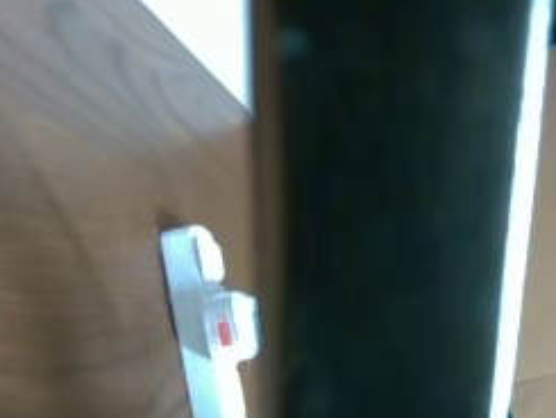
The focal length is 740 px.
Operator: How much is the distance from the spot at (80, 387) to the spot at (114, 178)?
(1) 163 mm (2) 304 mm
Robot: 1
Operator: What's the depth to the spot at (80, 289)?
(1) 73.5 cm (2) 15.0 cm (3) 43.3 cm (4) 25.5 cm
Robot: 3
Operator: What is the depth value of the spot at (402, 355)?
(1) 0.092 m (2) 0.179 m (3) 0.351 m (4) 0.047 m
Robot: 4
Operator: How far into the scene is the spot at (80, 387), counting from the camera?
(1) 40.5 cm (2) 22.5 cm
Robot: 1
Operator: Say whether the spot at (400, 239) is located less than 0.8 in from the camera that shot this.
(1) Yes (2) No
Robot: 2
